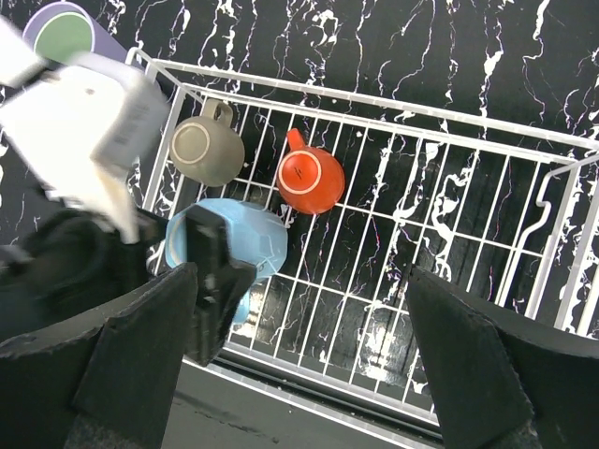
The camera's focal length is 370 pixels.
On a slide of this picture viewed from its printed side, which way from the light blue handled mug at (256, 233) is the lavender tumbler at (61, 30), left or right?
left
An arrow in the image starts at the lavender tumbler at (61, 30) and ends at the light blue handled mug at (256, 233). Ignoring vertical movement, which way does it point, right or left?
right
